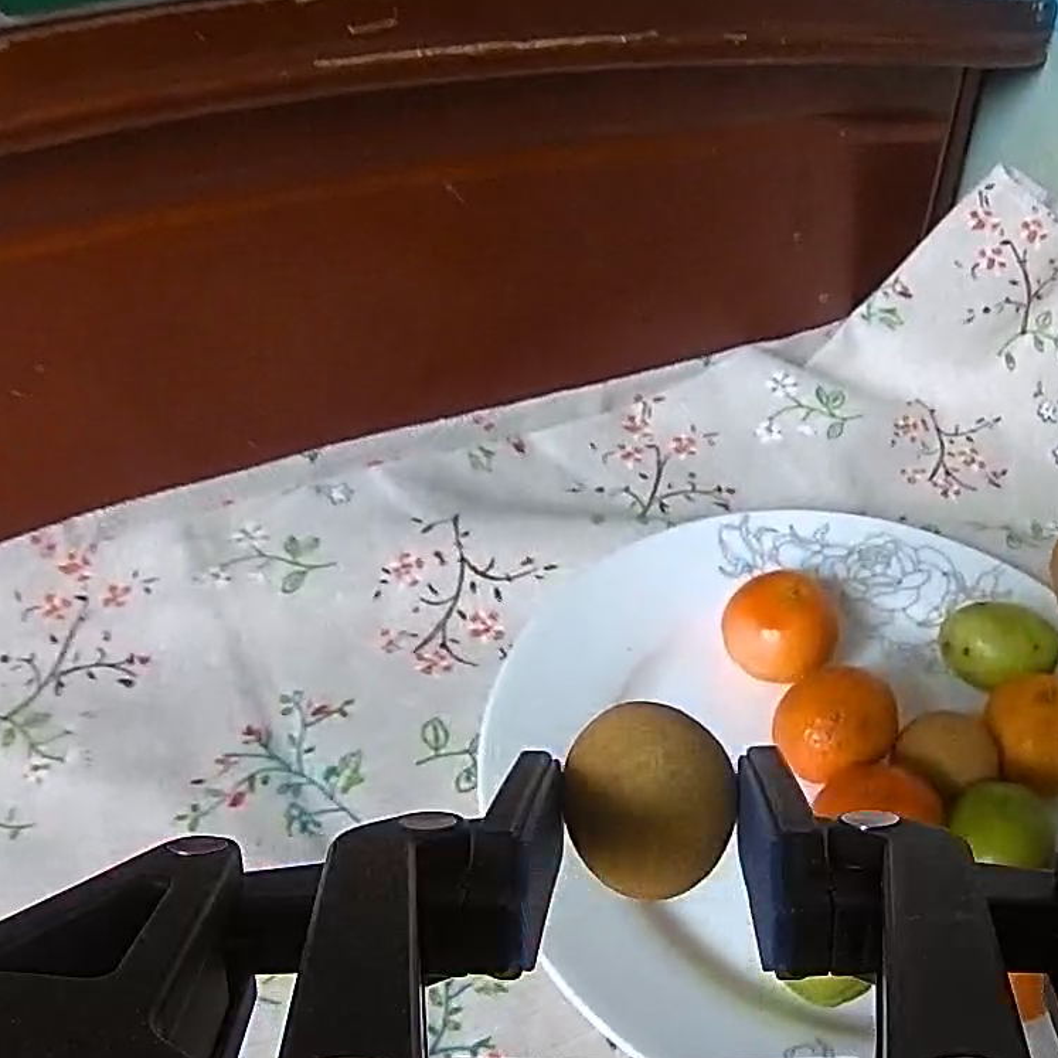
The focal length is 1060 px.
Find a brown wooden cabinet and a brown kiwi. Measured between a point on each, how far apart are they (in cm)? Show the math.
Brown wooden cabinet: pixel (317, 223), depth ≈ 28.2 cm
Brown kiwi: pixel (652, 795), depth ≈ 14.0 cm
Gap in the image plane ≈ 15.5 cm
Depth gap = 28.2 - 14.0 = 14.2 cm
Straight-line distance = √(gap in the image plane² + depth gap²) = √(15.5² + 14.2²) = 21.0 cm
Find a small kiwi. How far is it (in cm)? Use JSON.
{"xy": [946, 748], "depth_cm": 25.5}
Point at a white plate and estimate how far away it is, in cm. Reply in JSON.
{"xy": [544, 676], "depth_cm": 27.6}
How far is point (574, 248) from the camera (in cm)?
33.7
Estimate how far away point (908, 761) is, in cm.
25.6
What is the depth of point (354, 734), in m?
0.267
